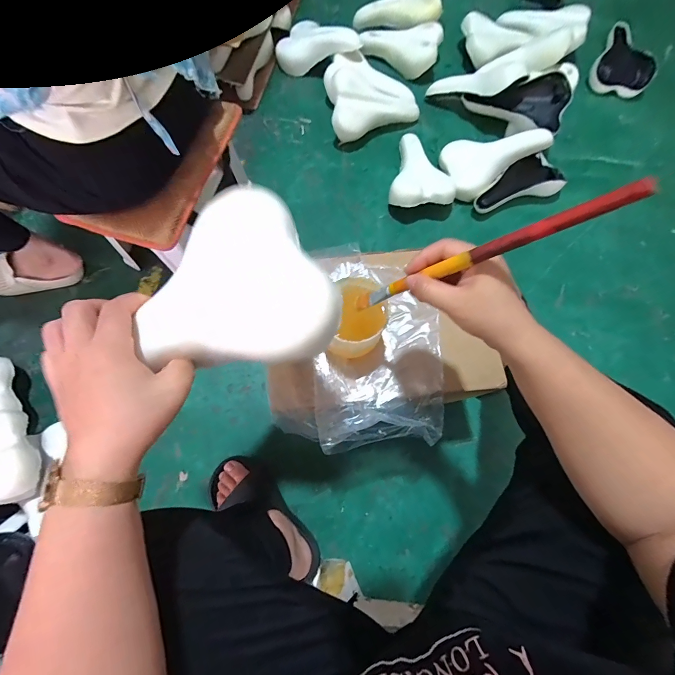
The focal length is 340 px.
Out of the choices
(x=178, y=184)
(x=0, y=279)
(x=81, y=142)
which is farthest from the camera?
(x=0, y=279)

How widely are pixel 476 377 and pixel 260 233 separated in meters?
0.377

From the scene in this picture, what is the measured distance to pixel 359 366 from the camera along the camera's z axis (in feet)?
1.707

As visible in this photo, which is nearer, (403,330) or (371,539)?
(403,330)

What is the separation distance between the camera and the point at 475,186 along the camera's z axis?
852 mm

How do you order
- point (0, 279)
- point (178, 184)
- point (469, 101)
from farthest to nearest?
point (469, 101) → point (0, 279) → point (178, 184)

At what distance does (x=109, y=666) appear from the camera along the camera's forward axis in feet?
0.673

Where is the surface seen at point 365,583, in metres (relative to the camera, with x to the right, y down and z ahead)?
(0.054, 0.468, 0.644)

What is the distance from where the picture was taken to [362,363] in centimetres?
52.2

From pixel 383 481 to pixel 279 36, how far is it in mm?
1218

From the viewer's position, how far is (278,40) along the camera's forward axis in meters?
0.963

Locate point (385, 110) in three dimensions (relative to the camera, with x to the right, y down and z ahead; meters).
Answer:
(0.126, -0.600, 0.897)

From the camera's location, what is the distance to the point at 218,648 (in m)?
0.285

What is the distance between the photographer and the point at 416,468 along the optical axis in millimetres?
695

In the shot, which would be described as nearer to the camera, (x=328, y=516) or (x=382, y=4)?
(x=328, y=516)

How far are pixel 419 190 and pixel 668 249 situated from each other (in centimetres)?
67.8

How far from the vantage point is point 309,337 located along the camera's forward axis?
283 mm

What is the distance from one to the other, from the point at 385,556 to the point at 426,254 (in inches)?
23.78

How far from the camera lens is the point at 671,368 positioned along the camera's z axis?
0.796 metres

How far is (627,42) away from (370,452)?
1373mm

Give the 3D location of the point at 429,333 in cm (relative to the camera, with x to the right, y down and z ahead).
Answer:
(14.3, -0.6, 52.8)

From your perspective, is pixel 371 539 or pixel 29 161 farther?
pixel 371 539

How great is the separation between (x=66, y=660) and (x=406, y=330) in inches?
18.38
